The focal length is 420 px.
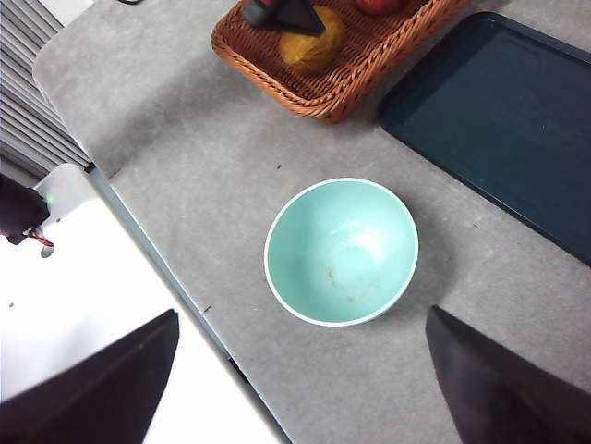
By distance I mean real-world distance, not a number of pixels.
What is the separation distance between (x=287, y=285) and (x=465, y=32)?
311mm

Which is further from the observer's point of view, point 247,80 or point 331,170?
point 247,80

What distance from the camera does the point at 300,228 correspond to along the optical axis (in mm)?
357

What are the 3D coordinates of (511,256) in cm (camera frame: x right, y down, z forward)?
(16.4, 2.8, 33.0)

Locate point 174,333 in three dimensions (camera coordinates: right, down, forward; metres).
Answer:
(-0.036, 0.032, 0.119)

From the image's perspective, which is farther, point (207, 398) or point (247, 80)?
point (247, 80)

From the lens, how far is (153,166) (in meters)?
0.486

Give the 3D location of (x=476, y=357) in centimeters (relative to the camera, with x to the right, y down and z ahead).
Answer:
(3.8, 3.0, 9.2)

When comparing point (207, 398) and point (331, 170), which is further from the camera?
point (331, 170)

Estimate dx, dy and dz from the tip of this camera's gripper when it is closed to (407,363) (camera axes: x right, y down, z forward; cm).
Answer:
(8.0, 8.1, 19.9)

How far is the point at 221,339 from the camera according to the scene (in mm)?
374

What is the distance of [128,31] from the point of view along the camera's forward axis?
2.004ft

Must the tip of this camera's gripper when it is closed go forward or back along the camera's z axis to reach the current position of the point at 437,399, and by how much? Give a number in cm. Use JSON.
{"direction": "forward", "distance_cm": 18.3}

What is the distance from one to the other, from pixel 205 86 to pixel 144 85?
95 millimetres

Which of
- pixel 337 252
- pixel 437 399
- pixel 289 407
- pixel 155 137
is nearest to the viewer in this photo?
pixel 437 399

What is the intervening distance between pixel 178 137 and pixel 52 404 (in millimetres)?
452

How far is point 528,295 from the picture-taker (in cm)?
31.5

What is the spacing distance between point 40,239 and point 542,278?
1.634 feet

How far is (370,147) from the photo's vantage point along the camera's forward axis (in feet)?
1.344

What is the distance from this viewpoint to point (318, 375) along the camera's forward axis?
338 mm

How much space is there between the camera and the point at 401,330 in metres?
0.333

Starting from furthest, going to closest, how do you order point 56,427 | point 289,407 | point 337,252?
point 337,252
point 289,407
point 56,427

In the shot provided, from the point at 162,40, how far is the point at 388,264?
0.455 metres

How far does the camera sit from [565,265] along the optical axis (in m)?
0.316

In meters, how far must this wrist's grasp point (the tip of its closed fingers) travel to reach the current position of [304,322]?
0.244

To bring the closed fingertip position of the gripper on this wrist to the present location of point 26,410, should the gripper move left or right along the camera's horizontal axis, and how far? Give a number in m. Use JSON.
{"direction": "left", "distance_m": 0.049}

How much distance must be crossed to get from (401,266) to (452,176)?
10.3 cm
